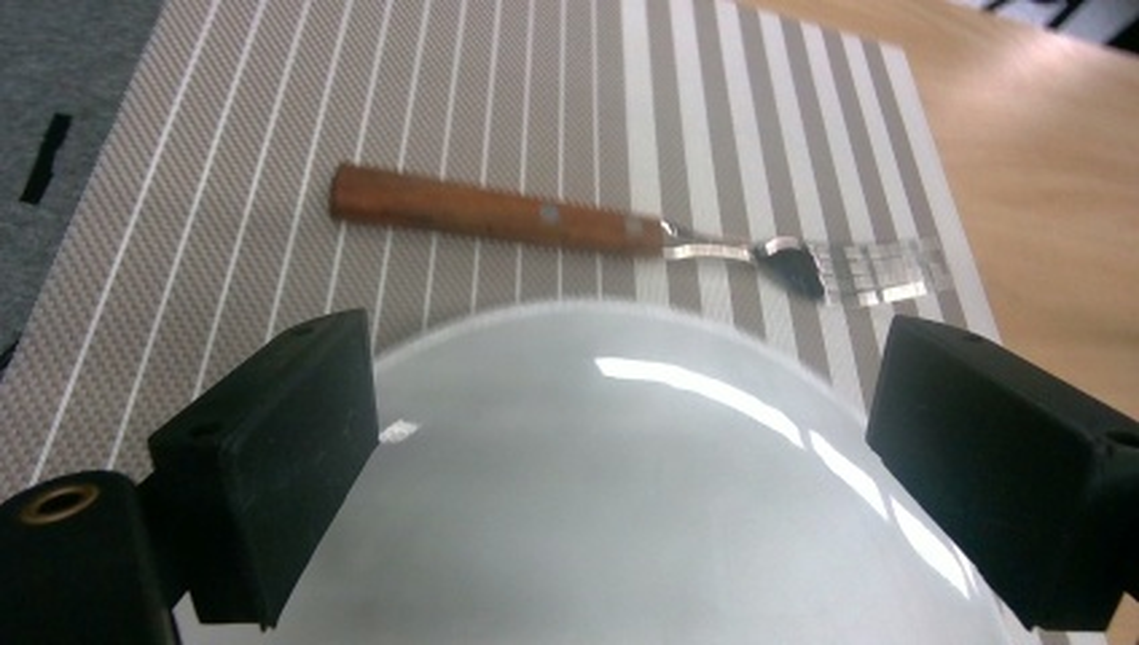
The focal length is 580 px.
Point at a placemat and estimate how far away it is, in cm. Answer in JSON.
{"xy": [202, 173], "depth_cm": 16.2}
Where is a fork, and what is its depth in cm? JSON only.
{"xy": [605, 232], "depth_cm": 18.4}
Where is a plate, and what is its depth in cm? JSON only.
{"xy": [632, 495], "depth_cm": 15.4}
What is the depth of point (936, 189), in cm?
24.9
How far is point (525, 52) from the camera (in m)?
0.214
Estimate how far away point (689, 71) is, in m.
0.235
